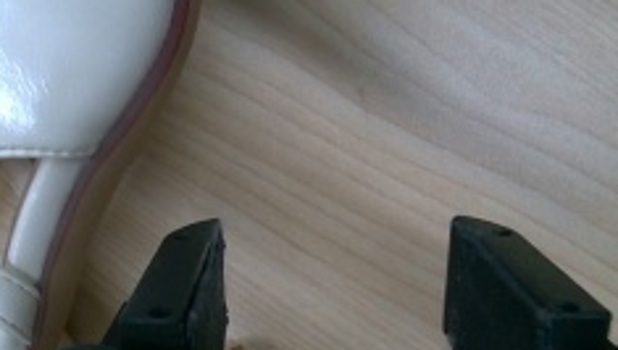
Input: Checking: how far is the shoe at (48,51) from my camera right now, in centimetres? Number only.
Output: 10.1
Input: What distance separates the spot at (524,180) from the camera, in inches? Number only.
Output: 6.7
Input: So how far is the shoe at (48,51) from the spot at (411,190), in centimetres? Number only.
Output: 10.5
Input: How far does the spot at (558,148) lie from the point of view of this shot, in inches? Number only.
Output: 6.8
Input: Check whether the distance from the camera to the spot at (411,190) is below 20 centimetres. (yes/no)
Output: yes
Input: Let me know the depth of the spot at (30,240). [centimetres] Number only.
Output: 10.8
